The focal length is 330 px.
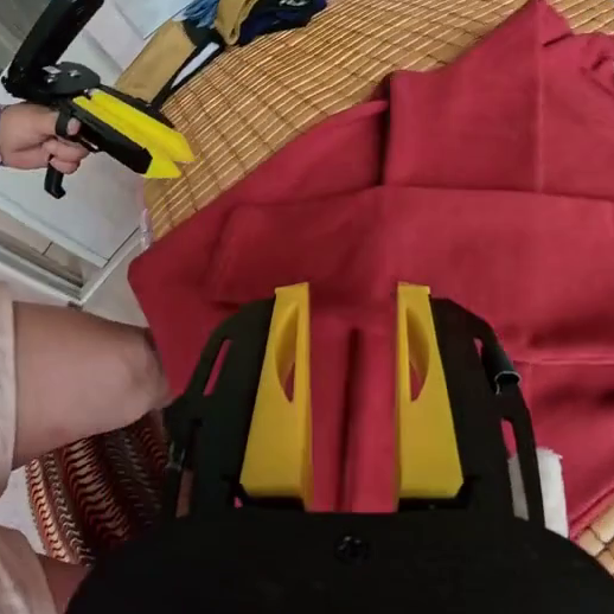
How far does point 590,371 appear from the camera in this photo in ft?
0.517

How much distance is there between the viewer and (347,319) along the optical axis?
0.251 meters

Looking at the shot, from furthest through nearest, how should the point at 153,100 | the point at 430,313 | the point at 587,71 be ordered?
the point at 153,100 > the point at 587,71 > the point at 430,313

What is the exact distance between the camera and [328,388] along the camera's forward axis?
0.245 meters

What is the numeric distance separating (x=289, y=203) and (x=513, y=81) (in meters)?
0.286

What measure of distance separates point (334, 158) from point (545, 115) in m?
0.233

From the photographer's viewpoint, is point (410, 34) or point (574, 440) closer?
point (574, 440)

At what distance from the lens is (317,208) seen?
1.018 ft

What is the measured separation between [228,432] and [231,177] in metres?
0.422

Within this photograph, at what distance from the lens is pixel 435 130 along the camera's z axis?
0.295 m

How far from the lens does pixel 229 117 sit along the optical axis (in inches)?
19.88

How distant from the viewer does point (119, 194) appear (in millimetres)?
1349

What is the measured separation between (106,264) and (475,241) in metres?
1.874

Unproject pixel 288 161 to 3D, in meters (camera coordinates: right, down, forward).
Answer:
(-0.024, -0.164, 0.357)

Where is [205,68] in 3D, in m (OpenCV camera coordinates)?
(-0.267, -0.572, 0.672)

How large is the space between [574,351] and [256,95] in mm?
572

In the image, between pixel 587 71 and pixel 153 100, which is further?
pixel 153 100

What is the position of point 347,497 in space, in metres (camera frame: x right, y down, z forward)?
(0.026, 0.136, 0.215)

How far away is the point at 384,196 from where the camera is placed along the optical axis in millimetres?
271

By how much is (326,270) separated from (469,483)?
233 millimetres

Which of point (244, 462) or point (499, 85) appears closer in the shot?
point (244, 462)

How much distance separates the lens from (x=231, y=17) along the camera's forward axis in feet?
1.773

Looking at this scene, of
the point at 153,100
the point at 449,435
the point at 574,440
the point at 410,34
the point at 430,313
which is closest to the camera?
the point at 449,435
